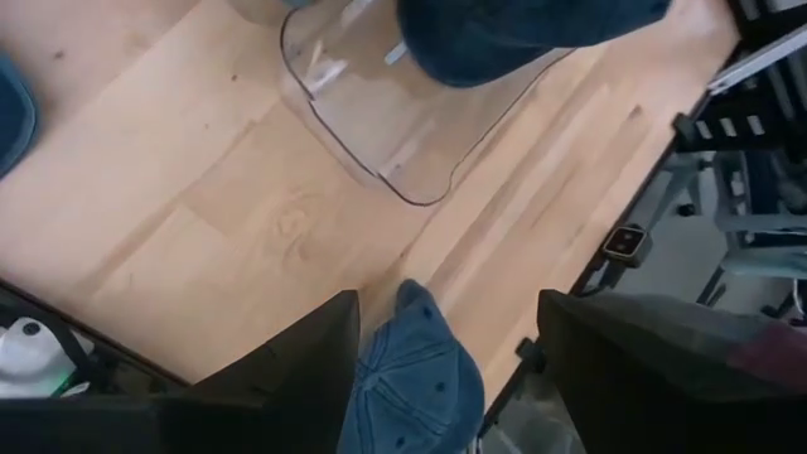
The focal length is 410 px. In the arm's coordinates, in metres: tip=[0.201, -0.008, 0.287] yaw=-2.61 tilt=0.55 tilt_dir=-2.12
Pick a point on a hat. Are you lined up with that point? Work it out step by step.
Hat: pixel (416, 407)
Spot straight below the gripper: (264, 223)
Error right in the image ≈ 0.104 m
Error up in the image ≈ -0.155 m
Image right, in the arm's axes = (cos(yaw), sin(yaw)) = (cos(-2.61), sin(-2.61)) = (-0.862, -0.507)
Image up, in the arm's axes = (-sin(yaw), cos(yaw)) = (0.507, -0.862)
Move = error right × image right + error up × image up = 0.104 × (-0.862, -0.507) + (-0.155) × (0.507, -0.862) = (-0.168, 0.081) m
Target = tip + move = (0.201, -0.008) + (-0.168, 0.081) = (0.033, 0.073) m
Distance to move = √((-0.168)² + 0.081²) = 0.187 m
Lined up (within 0.02 m)? 0.187 ≥ 0.02, so no
